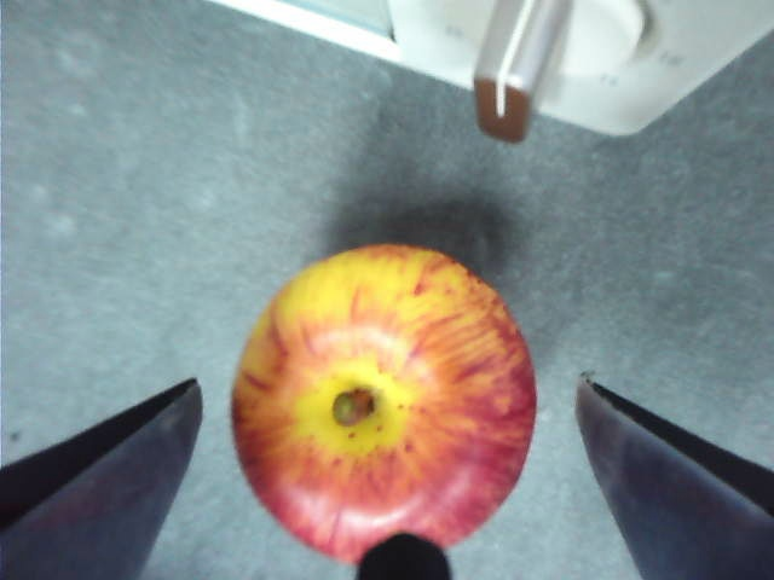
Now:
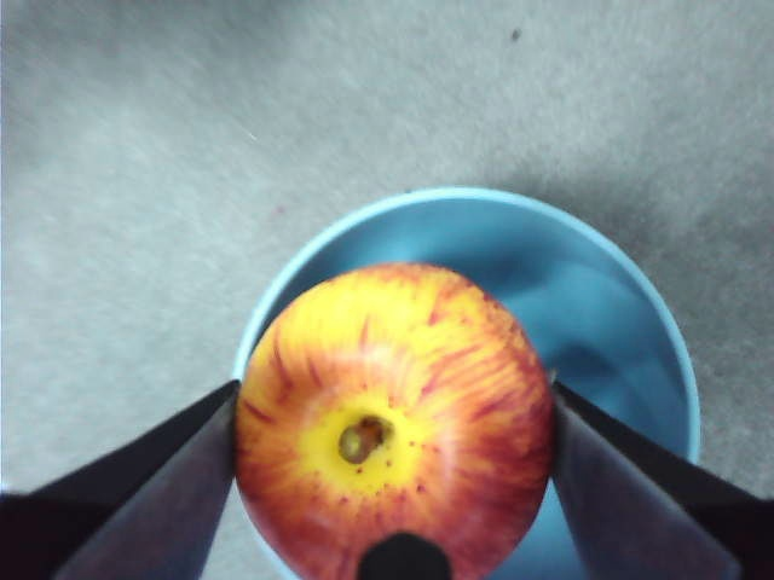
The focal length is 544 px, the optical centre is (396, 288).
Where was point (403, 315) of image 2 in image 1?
moved
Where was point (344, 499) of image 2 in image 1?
moved
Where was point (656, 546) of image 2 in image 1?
on the gripper
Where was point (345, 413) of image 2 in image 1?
moved
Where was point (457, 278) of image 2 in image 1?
moved
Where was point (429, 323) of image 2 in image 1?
moved
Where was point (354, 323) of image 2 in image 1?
moved
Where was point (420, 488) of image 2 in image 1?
moved
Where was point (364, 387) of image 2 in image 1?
moved
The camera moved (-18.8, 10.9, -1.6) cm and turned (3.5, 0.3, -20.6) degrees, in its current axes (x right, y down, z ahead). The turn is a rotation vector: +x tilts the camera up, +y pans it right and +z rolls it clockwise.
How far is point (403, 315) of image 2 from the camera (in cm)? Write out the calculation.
Same point in image 1: it moved, so can't triangulate
Estimated depth ≈ 10.4 cm
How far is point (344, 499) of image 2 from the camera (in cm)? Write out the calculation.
Same point in image 1: it moved, so can't triangulate
Estimated depth ≈ 10.0 cm
